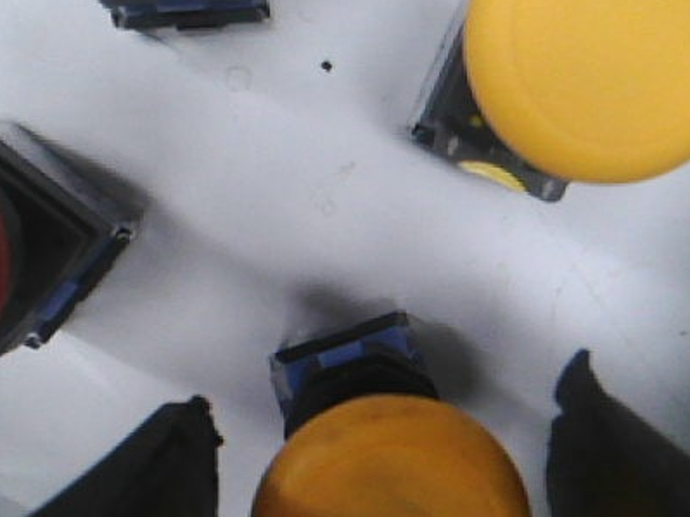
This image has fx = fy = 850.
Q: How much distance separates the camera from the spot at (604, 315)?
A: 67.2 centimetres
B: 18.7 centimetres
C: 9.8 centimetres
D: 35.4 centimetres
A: B: 18.7 centimetres
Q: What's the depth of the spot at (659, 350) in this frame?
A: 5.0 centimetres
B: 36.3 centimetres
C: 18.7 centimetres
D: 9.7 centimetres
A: C: 18.7 centimetres
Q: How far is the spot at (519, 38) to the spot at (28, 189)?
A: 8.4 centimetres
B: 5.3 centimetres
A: A: 8.4 centimetres
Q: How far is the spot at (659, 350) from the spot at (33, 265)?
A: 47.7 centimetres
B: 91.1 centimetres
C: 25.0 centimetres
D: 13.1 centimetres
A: D: 13.1 centimetres
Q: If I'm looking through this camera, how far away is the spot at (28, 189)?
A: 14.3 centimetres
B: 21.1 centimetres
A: A: 14.3 centimetres
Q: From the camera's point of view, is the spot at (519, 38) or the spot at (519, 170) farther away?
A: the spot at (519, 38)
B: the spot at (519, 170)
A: B: the spot at (519, 170)
